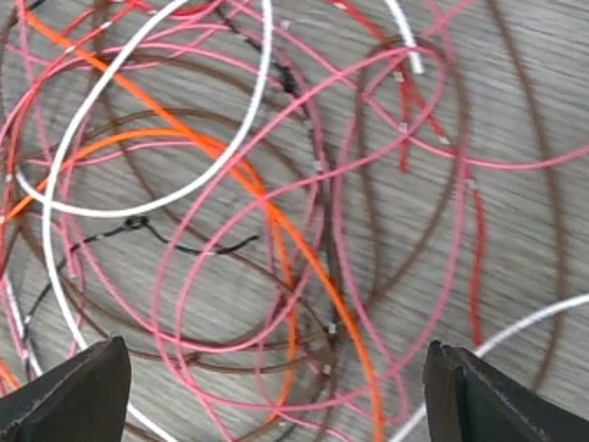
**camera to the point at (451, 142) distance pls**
0.198 m

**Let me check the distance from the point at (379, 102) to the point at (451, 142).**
0.024 m

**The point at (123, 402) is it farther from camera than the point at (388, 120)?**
no

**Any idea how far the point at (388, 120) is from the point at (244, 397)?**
0.098 m

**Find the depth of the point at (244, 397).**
0.219 m

